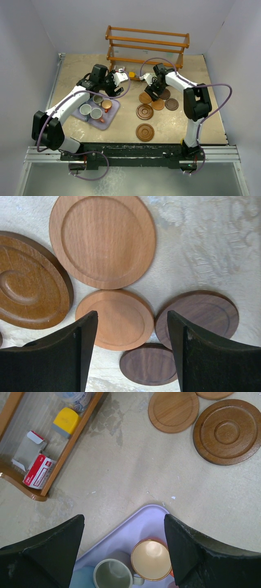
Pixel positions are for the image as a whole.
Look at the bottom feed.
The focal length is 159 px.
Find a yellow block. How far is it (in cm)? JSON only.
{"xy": [66, 421], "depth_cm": 30.6}
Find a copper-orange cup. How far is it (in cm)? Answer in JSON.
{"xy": [151, 559], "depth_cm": 27.2}
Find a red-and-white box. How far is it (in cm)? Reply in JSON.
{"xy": [39, 470], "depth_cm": 30.2}
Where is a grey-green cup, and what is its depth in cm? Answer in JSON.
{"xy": [113, 574], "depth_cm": 30.1}
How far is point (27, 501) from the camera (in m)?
0.35
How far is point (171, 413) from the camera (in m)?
0.28
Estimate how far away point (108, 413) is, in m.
0.32
